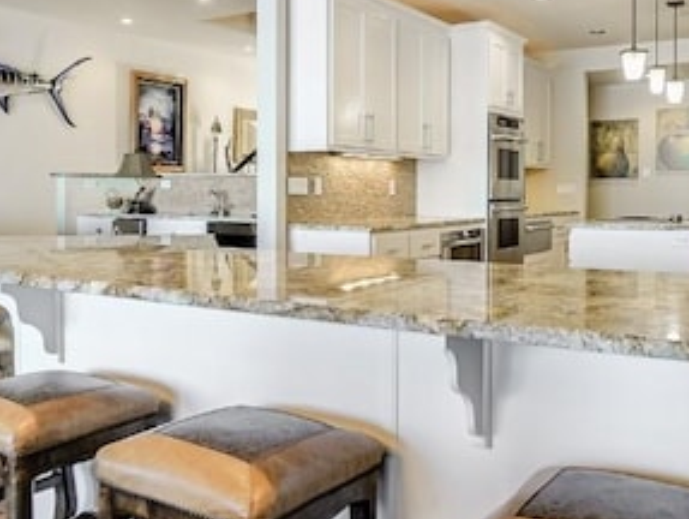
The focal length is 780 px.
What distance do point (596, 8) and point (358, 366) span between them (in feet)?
15.6

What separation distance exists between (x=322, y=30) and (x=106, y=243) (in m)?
2.10

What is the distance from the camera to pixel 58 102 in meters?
7.27

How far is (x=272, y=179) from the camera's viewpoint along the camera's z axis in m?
4.44

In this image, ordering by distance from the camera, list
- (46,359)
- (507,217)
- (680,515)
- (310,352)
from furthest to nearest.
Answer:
(507,217) → (46,359) → (310,352) → (680,515)

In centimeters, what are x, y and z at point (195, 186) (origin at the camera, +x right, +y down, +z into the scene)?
(-114, -58, 598)

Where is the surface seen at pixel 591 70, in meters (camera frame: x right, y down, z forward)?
(2.42, -1.85, 7.37)

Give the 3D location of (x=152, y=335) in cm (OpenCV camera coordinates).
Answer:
(-52, 20, 214)

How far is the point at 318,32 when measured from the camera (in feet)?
14.1

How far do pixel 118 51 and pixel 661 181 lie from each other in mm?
5640

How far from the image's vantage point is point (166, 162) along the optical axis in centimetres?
838

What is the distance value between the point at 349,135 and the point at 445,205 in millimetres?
1601

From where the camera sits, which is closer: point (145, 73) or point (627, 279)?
point (627, 279)

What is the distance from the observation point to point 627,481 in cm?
133

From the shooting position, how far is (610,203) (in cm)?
785

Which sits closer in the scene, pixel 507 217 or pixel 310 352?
pixel 310 352

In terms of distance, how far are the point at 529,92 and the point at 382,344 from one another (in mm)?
5780

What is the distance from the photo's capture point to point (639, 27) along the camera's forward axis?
6249 mm

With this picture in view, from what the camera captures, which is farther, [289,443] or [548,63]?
[548,63]

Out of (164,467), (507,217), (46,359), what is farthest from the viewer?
(507,217)

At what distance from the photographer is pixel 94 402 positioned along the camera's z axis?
6.14 feet

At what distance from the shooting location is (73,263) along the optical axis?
2048 millimetres

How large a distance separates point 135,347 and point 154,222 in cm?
368
